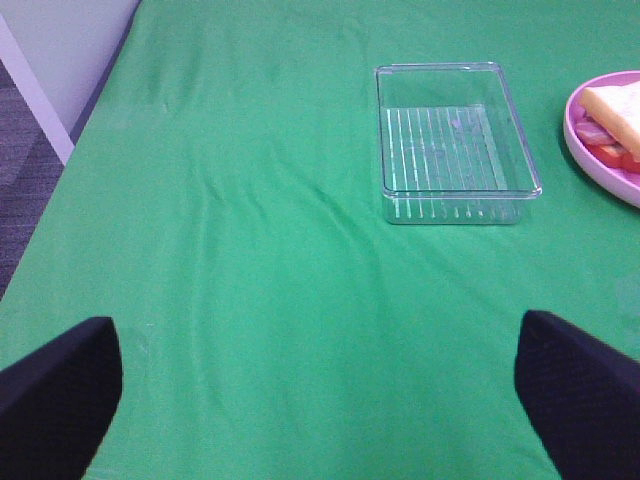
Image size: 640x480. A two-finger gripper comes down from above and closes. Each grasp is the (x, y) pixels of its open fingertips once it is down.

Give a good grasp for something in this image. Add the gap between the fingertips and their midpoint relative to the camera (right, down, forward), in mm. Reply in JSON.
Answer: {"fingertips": [[480, 135], [531, 134]], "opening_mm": 50, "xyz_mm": [190, -84, 502]}

